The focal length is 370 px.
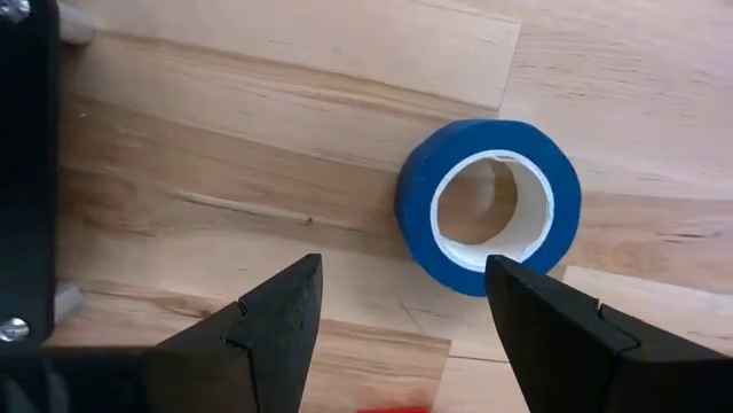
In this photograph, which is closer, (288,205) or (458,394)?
(288,205)

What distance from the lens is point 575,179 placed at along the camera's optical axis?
4.97 inches

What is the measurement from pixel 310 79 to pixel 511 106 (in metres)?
0.078

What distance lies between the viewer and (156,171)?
144mm

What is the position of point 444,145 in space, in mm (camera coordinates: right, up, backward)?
(25, 21, -122)

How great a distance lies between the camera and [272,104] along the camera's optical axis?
0.140 metres

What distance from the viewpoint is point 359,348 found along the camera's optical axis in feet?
0.544

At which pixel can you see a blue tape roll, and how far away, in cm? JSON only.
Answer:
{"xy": [490, 207], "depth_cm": 15.3}

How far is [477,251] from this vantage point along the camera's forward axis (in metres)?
0.146

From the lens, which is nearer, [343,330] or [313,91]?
[313,91]

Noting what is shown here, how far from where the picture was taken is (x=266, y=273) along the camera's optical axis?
0.512ft

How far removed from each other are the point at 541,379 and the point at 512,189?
0.090m

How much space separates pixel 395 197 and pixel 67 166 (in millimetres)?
129

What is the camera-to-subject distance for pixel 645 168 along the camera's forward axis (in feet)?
0.498

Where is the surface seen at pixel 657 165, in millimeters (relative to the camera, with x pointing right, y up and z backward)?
(119, 18, -152)

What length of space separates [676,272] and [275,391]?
0.594ft

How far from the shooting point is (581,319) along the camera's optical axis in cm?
6.7
